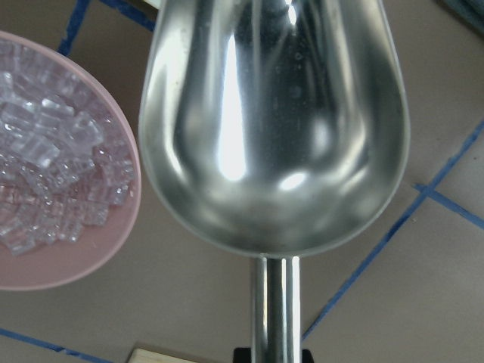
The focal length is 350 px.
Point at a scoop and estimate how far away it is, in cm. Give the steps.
Position in the image: (274, 128)
Edge pixels: (150, 181), (399, 181)
Apparent size = 399 − 150 = 249 px
Real size ≈ 10.5 cm
Depth = focal length × real size / apparent size = 350 × 10.5 / 249 = 14.8 cm
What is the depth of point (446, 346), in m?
0.51
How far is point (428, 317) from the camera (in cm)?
48.3
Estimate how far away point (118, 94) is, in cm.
32.5
